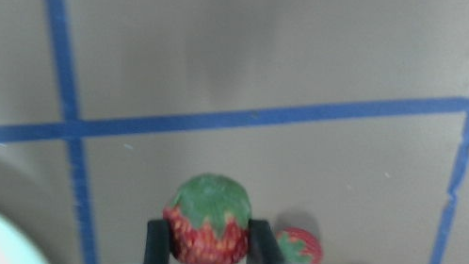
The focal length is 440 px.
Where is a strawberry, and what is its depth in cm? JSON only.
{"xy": [209, 212], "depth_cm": 14.5}
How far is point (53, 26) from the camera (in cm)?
21.3
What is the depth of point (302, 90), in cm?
24.5
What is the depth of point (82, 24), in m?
0.21
